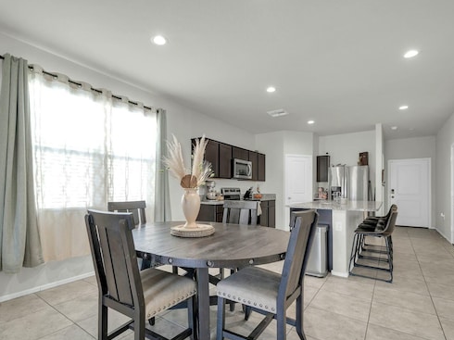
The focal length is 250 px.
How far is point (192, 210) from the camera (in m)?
1.99
